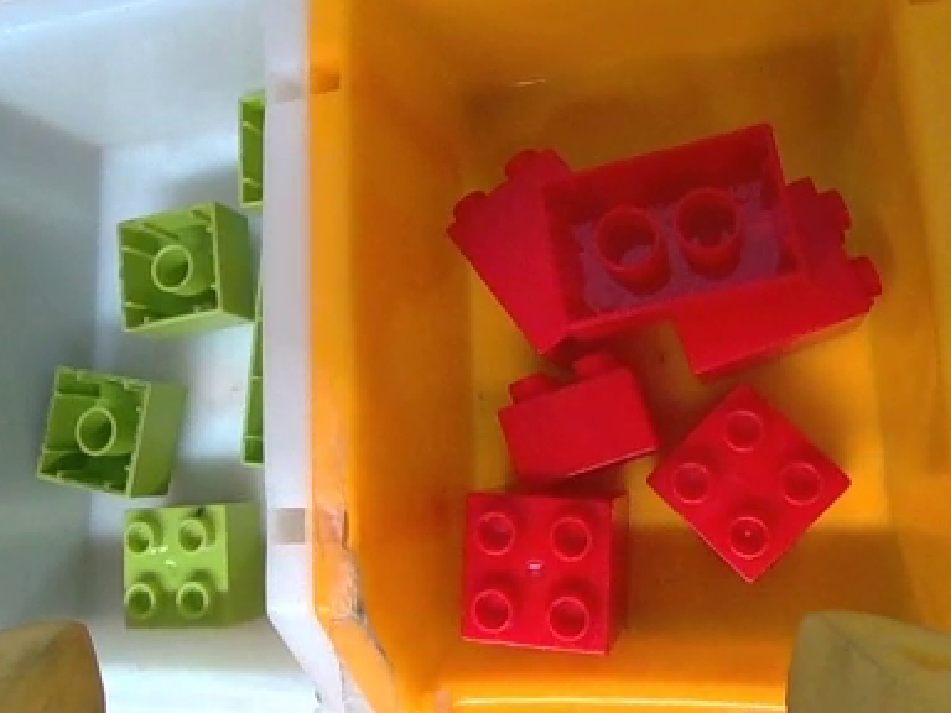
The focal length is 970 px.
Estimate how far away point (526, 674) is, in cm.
20.0
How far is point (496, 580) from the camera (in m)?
0.20
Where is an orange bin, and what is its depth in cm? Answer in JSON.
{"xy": [627, 11], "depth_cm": 22.1}
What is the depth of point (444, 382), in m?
0.23
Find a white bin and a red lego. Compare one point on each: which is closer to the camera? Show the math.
White bin: pixel (38, 120), depth ≈ 27.0 cm
Red lego: pixel (749, 479), depth ≈ 21.2 cm
Depths: 21.2 < 27.0
Answer: red lego
